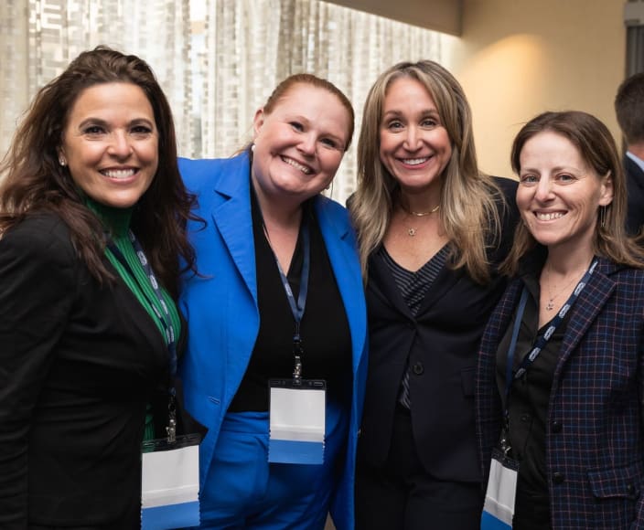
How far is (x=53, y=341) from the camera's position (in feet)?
4.80

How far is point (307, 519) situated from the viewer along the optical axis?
208cm

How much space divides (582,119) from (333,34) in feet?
14.9

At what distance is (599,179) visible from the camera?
1896 mm

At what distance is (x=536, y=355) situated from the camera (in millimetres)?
1839

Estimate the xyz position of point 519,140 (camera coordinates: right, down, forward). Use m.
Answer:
(0.49, -0.31, 2.01)

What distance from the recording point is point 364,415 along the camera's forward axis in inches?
85.7

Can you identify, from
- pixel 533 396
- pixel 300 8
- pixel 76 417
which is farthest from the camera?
pixel 300 8

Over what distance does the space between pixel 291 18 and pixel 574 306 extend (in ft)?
14.3

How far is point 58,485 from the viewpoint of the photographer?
1532 mm

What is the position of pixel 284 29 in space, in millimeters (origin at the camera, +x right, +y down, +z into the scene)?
(-262, -1667, 5688)

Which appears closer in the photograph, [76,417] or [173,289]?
[76,417]

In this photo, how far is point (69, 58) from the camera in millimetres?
4398

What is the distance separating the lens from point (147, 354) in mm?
1600

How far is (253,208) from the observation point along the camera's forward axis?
2.11 m

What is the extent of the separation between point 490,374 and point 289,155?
0.75 m

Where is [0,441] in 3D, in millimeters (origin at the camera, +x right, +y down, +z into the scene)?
(-582, 320, 1455)

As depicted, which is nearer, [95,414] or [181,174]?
[95,414]

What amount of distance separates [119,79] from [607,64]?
5296 mm

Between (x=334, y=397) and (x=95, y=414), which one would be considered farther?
(x=334, y=397)

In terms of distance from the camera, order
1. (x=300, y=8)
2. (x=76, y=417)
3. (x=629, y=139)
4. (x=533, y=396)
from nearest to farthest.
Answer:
(x=76, y=417) < (x=533, y=396) < (x=629, y=139) < (x=300, y=8)

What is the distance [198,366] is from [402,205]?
0.84 metres

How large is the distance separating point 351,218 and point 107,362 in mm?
1023
